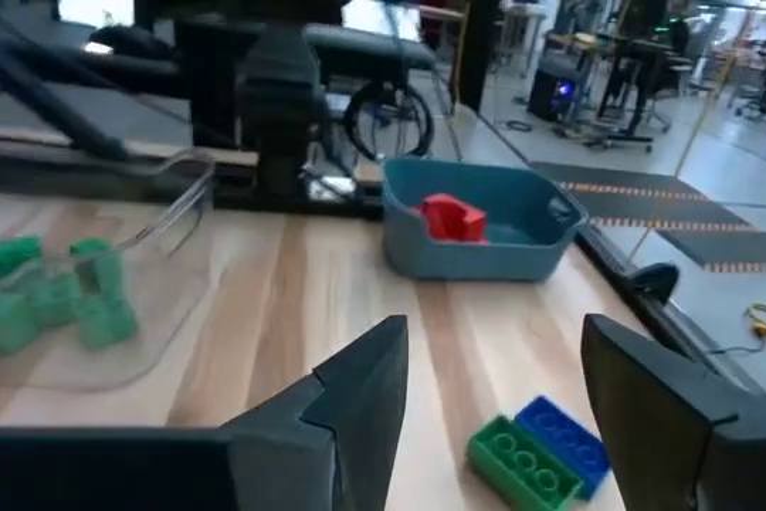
How far off is the teal tray from whoever took this picture? A rough figure will do.
about 18 inches

Determine the physical width of the teal tray. A rough figure will do.
about 8 inches

